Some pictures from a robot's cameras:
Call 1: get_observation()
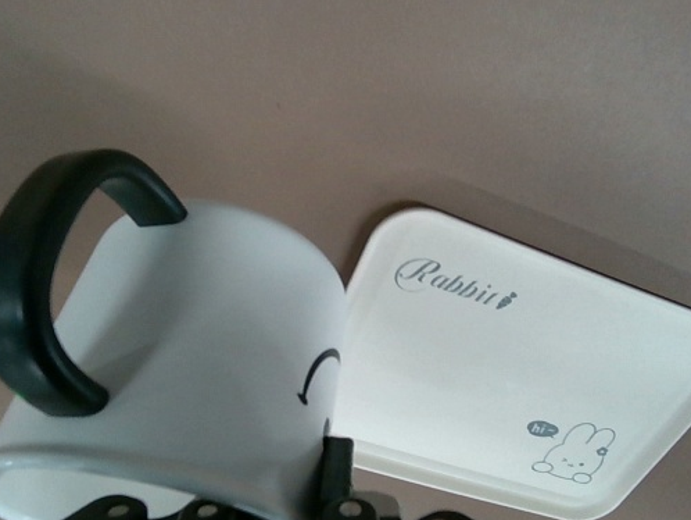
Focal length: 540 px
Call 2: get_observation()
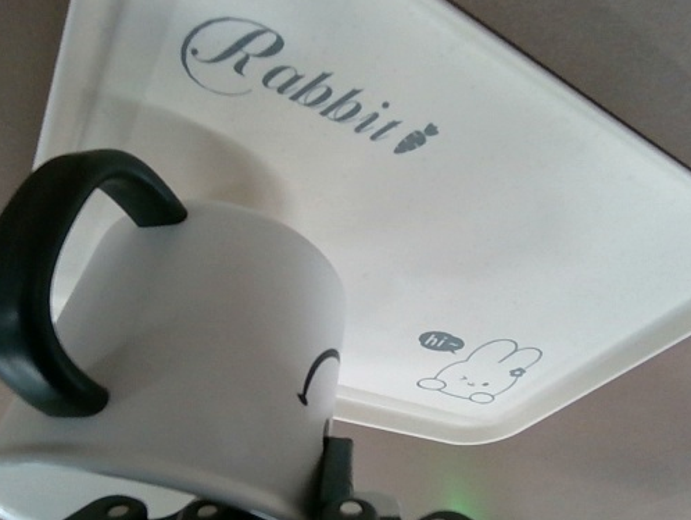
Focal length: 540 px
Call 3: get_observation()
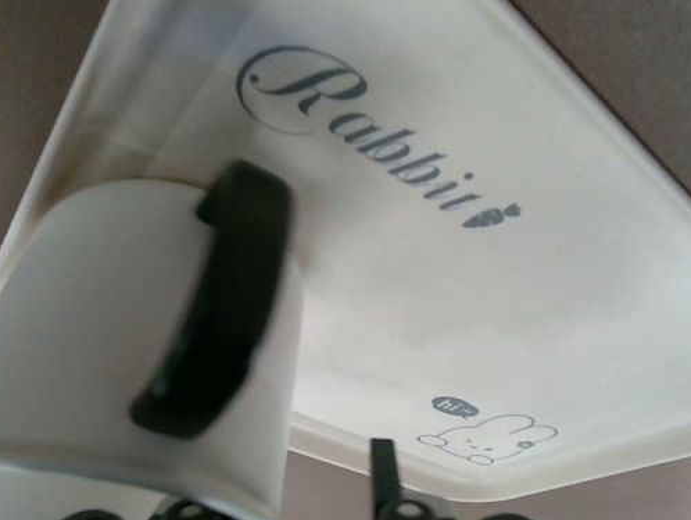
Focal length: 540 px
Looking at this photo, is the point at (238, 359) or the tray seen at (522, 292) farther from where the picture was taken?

the tray seen at (522, 292)

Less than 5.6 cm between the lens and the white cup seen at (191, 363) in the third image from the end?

nope

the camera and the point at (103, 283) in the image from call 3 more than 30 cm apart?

nope

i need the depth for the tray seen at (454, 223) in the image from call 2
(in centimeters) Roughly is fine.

roughly 22 cm

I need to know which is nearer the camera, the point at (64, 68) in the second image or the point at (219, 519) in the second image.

the point at (219, 519) in the second image

